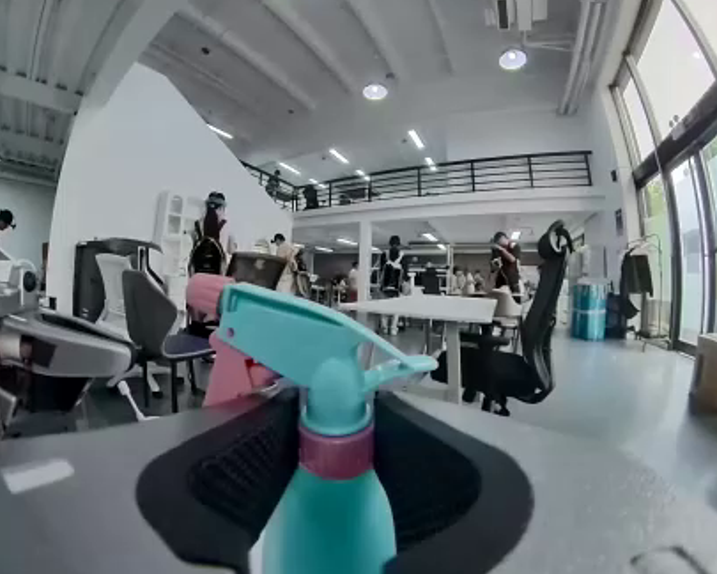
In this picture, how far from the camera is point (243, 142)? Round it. Roughly 7.7 m.
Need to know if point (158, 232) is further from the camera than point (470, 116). Nope.
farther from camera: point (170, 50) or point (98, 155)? Point (170, 50).
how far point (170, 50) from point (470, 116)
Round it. Roughly 7.2 m.
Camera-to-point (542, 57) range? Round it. Roughly 3.6 m.
